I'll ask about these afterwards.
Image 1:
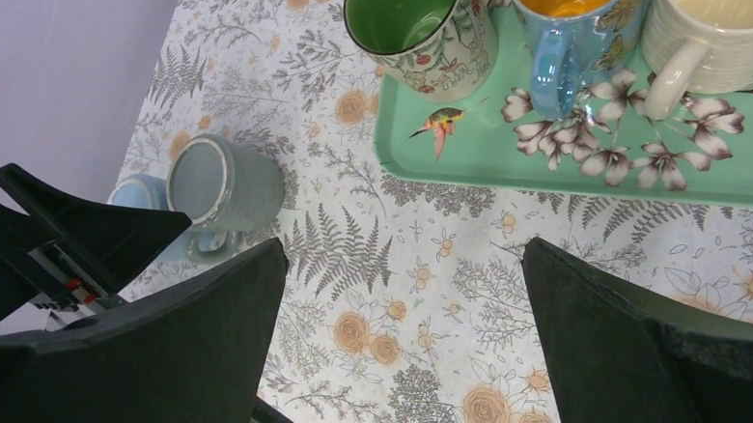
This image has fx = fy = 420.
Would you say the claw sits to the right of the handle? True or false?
False

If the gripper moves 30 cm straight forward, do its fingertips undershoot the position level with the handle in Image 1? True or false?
False

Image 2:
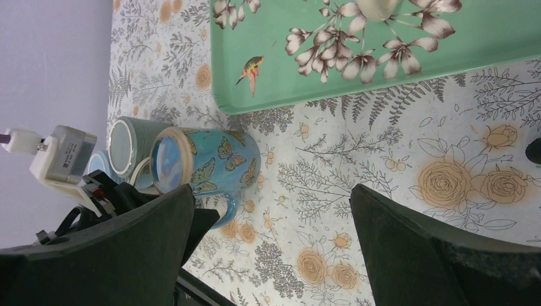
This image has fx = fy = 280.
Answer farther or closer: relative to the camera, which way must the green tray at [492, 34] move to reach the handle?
Farther

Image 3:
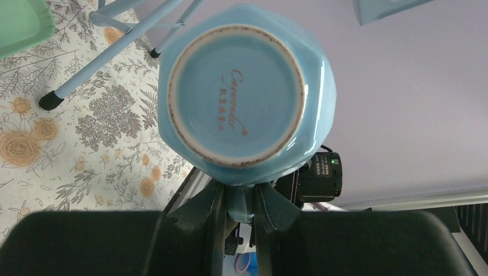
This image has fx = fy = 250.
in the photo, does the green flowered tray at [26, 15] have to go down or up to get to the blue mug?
Down

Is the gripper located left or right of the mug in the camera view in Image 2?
Right

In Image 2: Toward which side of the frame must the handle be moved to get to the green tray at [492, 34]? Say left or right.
Right

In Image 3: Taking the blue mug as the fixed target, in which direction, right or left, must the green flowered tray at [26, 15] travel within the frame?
Right

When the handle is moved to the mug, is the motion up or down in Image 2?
Up

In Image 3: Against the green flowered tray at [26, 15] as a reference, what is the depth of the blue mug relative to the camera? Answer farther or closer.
Closer

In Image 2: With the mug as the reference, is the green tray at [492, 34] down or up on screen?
Up

